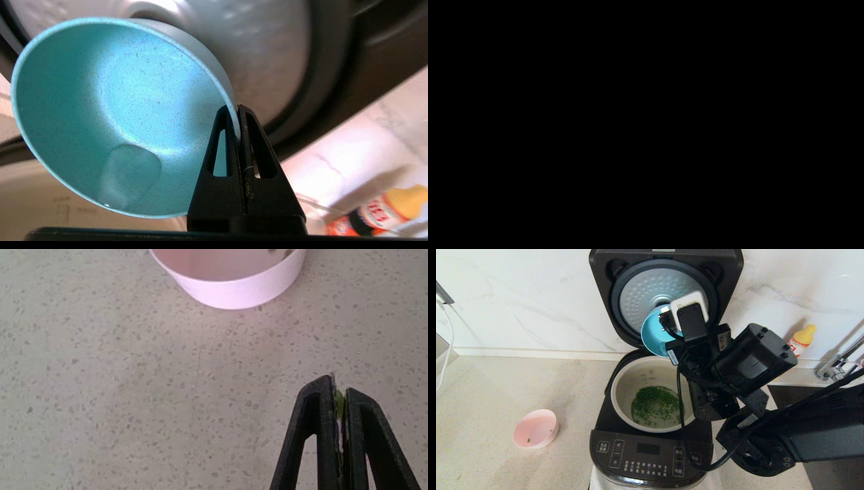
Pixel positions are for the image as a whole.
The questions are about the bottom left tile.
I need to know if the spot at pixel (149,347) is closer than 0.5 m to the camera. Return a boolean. true
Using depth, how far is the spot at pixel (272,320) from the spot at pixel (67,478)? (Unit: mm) 174 mm
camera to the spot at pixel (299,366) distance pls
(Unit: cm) 34 cm
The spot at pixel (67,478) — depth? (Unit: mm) 336 mm
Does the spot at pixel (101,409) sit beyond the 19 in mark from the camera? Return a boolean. false
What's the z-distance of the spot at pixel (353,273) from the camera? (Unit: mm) 370 mm
